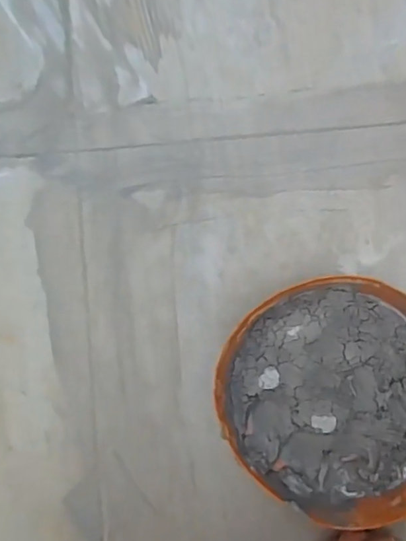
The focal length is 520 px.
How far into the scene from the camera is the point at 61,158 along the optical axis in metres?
0.457

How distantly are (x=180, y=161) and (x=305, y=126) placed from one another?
0.110 meters

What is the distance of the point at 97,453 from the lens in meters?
0.441

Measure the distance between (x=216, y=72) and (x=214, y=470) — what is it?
1.092 ft

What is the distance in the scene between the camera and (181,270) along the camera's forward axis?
44.0 centimetres

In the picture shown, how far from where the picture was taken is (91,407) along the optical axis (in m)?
0.442

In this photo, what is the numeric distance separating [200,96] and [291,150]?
90 mm

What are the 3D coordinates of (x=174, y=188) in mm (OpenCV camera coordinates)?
(-22, -68, 443)

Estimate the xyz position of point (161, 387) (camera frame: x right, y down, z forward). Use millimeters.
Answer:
(-33, 96, 434)

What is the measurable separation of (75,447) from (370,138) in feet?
1.161

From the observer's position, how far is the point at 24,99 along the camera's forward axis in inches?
18.37

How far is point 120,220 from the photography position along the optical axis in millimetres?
449

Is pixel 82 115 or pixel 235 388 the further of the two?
pixel 82 115

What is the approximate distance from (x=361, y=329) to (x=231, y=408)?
121 mm

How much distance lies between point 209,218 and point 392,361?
0.618 feet

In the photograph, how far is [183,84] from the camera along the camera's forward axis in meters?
0.450

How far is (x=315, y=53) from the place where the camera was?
439 millimetres

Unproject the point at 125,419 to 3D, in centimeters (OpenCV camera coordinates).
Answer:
(-6.3, 12.4, 43.8)

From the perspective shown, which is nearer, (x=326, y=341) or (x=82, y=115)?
(x=326, y=341)

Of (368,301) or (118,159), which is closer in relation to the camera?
(368,301)

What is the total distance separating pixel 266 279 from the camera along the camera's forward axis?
0.433m
